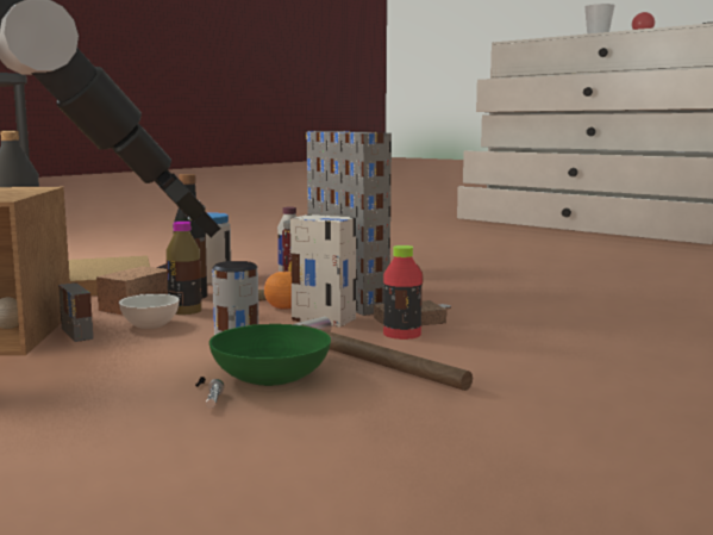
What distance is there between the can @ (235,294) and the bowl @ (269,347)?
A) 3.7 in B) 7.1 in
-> A) 3.7 in
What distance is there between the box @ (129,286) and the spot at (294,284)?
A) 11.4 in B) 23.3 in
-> A) 11.4 in
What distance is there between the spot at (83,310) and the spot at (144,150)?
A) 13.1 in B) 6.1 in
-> A) 13.1 in
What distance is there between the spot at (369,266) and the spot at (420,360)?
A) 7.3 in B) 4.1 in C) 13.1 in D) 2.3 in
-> C) 13.1 in
